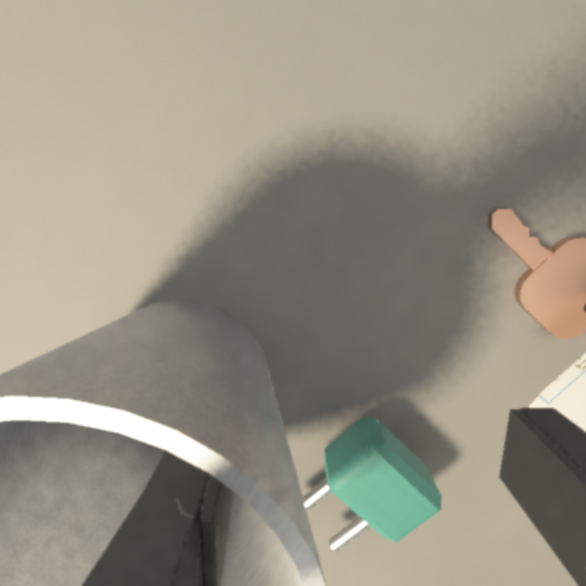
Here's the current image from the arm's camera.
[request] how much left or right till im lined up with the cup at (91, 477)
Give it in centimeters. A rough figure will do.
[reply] left: 7
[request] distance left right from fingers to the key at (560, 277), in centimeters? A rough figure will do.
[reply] right: 6
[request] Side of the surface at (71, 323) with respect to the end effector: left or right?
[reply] left
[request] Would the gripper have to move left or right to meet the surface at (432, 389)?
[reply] right
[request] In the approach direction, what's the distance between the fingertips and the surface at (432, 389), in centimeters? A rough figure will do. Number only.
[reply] 5
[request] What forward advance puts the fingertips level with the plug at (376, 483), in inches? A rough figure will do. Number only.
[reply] 1
